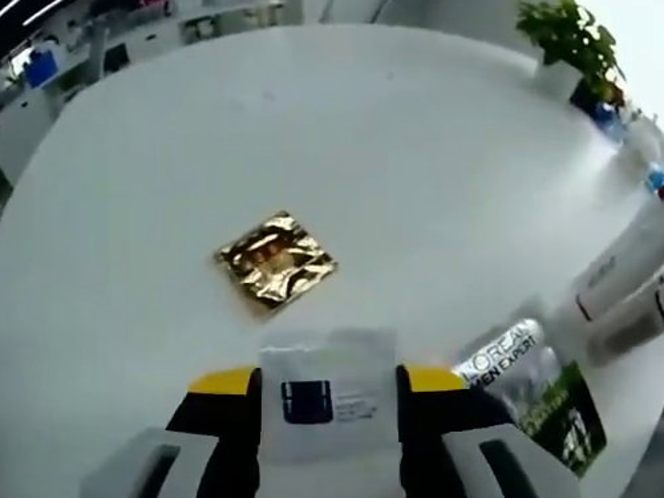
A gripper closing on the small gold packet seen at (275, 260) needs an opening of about 6 cm.
